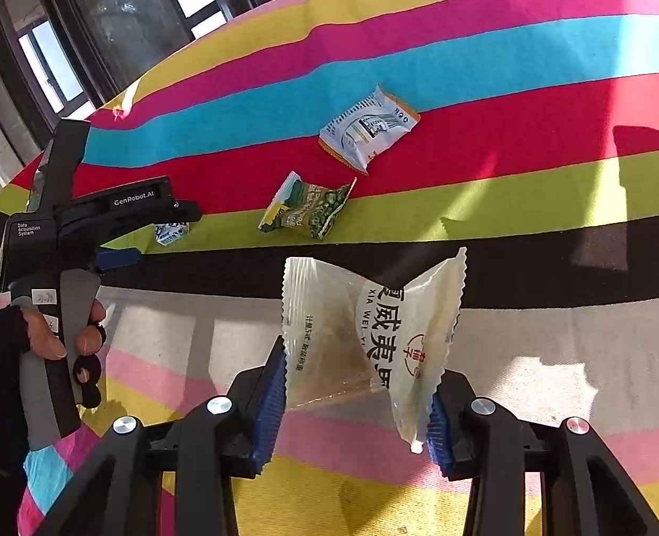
Please identify which of the striped tablecloth at [534, 87] and the translucent white snack packet at [375, 330] is nearest the camera.
=> translucent white snack packet
Please identify which of point [598, 115] and point [378, 311] is nearest the camera.
=> point [378, 311]
Please identify which of point [250, 50] and the green pea packet at [309, 209] is nearest the camera.
=> green pea packet at [309, 209]
Please identify which of point [75, 276] and point [347, 311] is nearest the camera.
=> point [347, 311]
Please identify which of point [324, 405] and point [306, 35] is nearest the camera.
=> point [324, 405]
How far from the translucent white snack packet at [375, 330] is the striped tablecloth at [534, 87] (centimetres)? No need to be exact. Just the number.
=> 20
